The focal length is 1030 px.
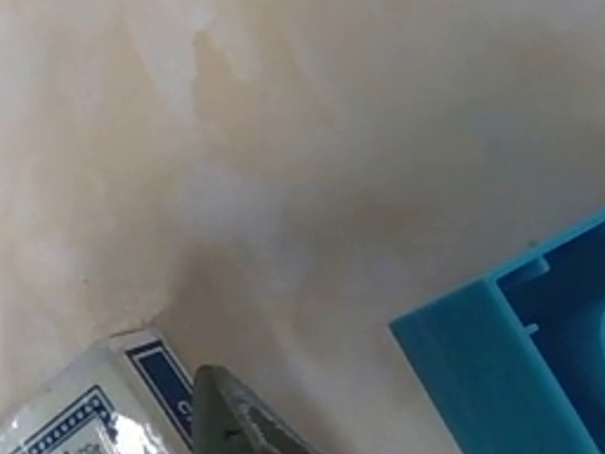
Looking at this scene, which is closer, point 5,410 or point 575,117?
point 575,117

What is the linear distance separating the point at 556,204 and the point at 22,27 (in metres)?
0.09

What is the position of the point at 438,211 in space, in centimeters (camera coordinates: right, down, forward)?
(1.8, -0.2, 15.2)

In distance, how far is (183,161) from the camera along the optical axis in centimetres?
16.6

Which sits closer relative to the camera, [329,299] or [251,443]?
[251,443]

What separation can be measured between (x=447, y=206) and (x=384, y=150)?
12 mm

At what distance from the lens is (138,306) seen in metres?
0.17

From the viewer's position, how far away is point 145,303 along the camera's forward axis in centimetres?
17.1

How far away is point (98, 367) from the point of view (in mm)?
154

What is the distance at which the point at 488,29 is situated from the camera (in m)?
0.15

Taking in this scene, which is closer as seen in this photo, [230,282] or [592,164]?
[592,164]

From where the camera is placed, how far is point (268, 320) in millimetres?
164

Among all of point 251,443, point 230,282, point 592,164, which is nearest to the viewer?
point 251,443

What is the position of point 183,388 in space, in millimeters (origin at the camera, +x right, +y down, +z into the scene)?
(-19, 26, 163)

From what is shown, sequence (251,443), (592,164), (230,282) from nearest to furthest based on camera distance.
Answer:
(251,443) → (592,164) → (230,282)

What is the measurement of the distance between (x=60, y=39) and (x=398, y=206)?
0.212 feet

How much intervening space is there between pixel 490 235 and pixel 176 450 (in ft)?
0.18

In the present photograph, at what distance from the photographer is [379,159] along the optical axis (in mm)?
155

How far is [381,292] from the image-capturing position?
157mm

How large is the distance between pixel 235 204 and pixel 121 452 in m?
0.04

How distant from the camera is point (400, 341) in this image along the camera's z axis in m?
0.14

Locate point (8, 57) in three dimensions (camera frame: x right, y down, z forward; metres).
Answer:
(-0.052, -0.030, 0.176)
